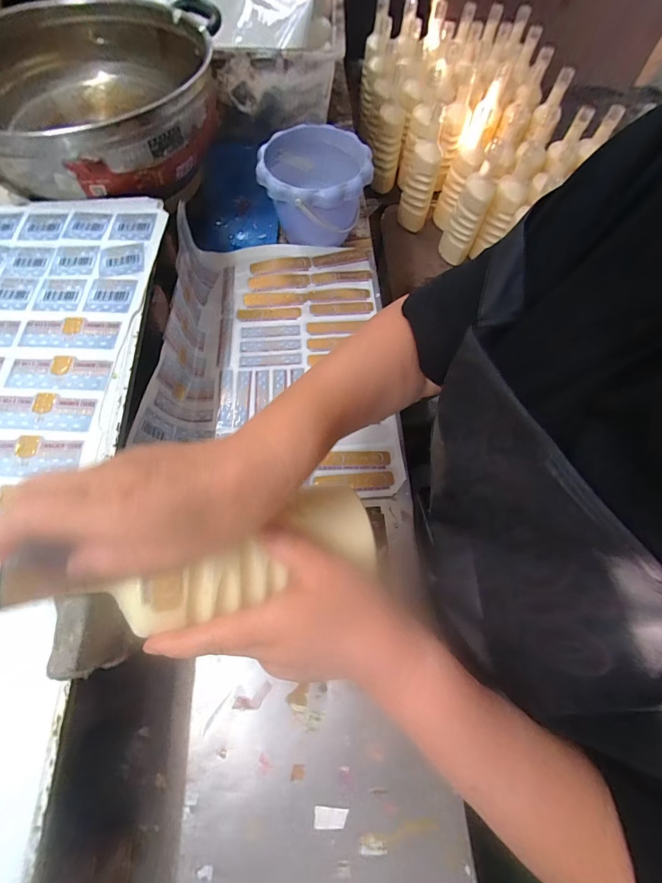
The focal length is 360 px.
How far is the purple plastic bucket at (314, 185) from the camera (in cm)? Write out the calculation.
Endpoints: (315, 124), (315, 247)
Real size ≈ 18.6 cm
Apparent size = 247 − 124 = 123 px
Depth = focal length × real size ÷ apparent size = 360 × 18.6 ÷ 123 = 54.4 cm
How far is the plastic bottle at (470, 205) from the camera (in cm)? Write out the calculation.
Endpoints: (490, 162), (446, 263)
Real size ≈ 27.0 cm
Apparent size = √((490 − 446)² + (263 − 162)²) = 110 px
Depth = focal length × real size ÷ apparent size = 360 × 27.0 ÷ 110 = 88.4 cm
